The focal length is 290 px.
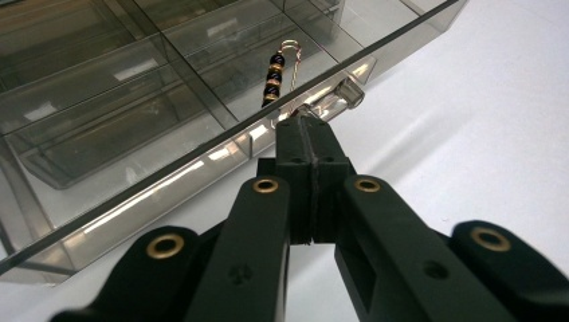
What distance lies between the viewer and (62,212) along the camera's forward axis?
0.166 meters

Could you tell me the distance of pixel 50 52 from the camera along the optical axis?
21.8 centimetres

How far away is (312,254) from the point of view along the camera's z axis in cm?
16.7

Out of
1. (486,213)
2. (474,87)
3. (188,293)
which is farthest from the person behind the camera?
(474,87)

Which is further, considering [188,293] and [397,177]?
[397,177]

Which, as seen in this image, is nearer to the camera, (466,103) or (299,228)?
(299,228)

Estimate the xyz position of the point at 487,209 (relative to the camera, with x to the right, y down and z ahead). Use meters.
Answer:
(0.133, 0.032, 0.189)

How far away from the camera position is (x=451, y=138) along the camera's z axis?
0.710ft

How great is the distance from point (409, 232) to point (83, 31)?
28.0 centimetres

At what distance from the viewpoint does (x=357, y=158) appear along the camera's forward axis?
0.202 metres

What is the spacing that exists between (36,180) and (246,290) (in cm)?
18.8

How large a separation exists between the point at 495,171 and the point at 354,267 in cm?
18.4

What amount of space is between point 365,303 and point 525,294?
0.105ft

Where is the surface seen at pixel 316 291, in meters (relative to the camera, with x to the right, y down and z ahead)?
(0.017, 0.070, 0.156)

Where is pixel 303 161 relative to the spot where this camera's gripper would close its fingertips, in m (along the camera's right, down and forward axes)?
(0.001, 0.005, -0.022)

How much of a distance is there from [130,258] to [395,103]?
21.8 cm

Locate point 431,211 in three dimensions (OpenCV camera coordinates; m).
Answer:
(0.094, 0.032, 0.186)

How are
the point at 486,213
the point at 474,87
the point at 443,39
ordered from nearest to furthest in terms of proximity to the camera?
the point at 486,213, the point at 474,87, the point at 443,39

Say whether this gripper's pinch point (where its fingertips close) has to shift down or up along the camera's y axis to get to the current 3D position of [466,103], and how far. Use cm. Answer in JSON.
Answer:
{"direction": "up", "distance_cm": 4.2}

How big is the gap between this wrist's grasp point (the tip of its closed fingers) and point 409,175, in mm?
122

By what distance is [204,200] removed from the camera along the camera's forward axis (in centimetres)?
17.8

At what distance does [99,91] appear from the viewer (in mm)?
203

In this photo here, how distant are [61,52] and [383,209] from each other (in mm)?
262

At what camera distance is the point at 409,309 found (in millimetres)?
49

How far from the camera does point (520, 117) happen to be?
232 millimetres

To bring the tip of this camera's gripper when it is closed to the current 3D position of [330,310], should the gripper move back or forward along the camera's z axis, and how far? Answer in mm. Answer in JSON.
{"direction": "forward", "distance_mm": 45}

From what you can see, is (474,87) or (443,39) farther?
(443,39)
